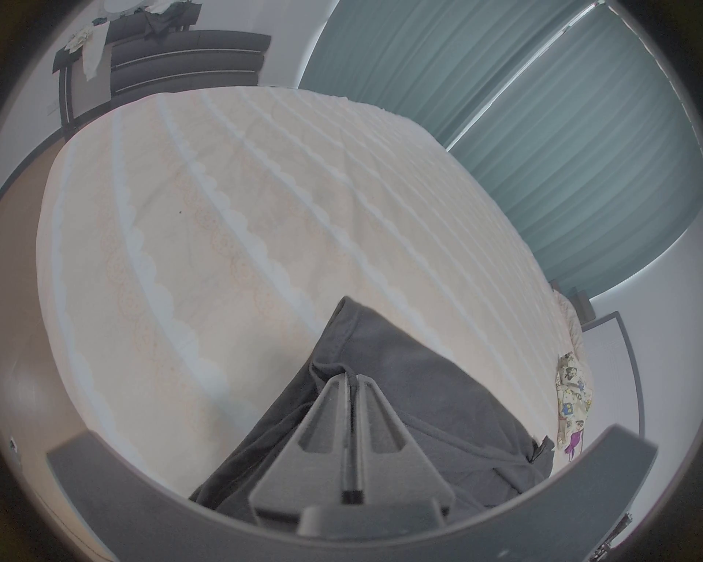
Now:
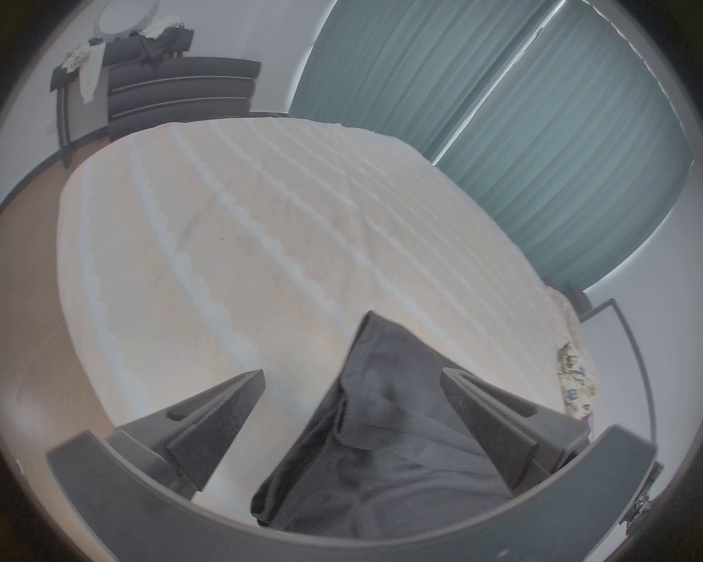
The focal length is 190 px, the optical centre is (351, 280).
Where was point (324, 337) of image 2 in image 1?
[282, 333]
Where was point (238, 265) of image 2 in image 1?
[192, 241]
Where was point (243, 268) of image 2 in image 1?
[197, 245]
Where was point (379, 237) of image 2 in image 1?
[371, 217]
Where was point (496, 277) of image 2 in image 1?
[503, 274]
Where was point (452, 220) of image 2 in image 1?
[461, 207]
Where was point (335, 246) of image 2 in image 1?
[314, 223]
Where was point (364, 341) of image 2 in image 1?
[331, 342]
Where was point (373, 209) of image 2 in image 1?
[369, 186]
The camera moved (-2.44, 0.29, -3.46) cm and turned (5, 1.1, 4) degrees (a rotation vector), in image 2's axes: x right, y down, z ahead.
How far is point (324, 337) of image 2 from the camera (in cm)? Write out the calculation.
Match in image 1: (282, 333)
Lens distortion: small
With the camera's turn undone = (282, 333) rotated by (-5, -1.1, -4) degrees = (280, 357)
Shift in x = 280 - 324 = -44 px
Pixels from centre = 280 - 351 = -71 px
Depth = (focal length * move right - pixels from centre * move ahead) / shift = (190 * (-2.44) - (-71) * (-3.46)) / (-44) = (-463.6 - 245.66) / (-44) = -709.26 / (-44) = 16.1 cm
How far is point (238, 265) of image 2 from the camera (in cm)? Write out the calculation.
Match in image 1: (192, 241)
Lens distortion: too large to triangulate
Estimated depth: about 14.8 cm
